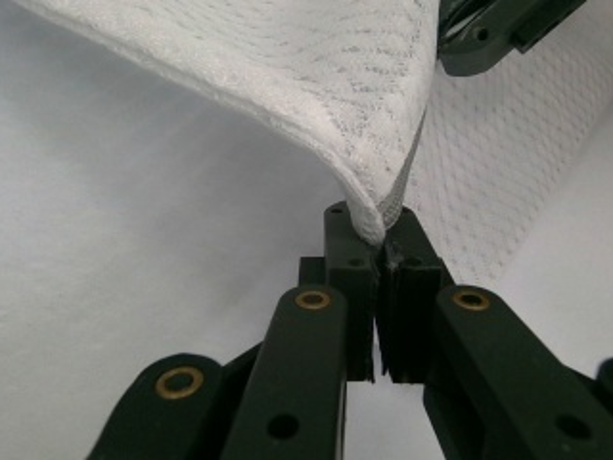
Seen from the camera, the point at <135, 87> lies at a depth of 121 millimeters.
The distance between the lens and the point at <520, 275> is 153 millimeters.
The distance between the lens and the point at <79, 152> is 113 millimeters.
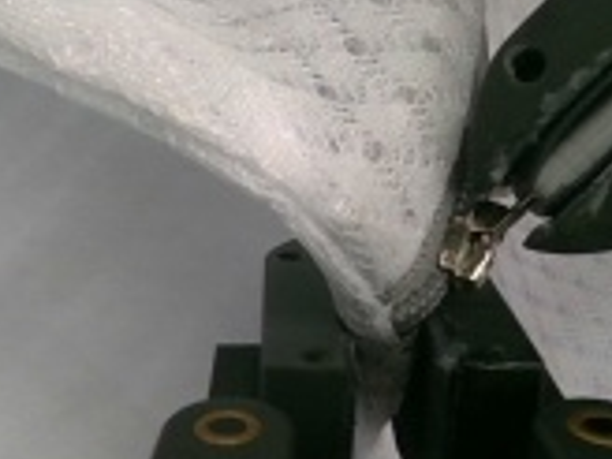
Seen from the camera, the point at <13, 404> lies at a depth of 106 millimeters.
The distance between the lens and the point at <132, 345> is 114 millimeters.
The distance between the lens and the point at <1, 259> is 112 millimeters.
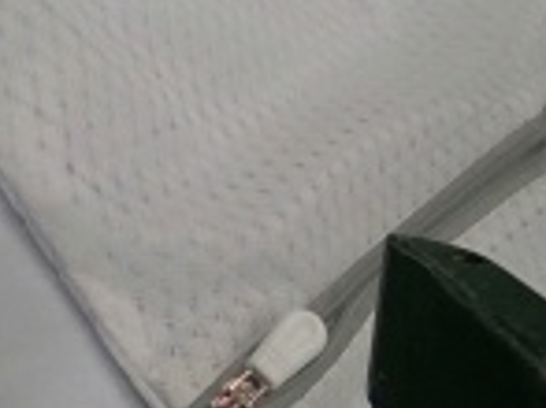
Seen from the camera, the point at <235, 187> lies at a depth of 197 millimeters.
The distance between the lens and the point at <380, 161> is 229 millimeters.
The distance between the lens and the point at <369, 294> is 205 millimeters.
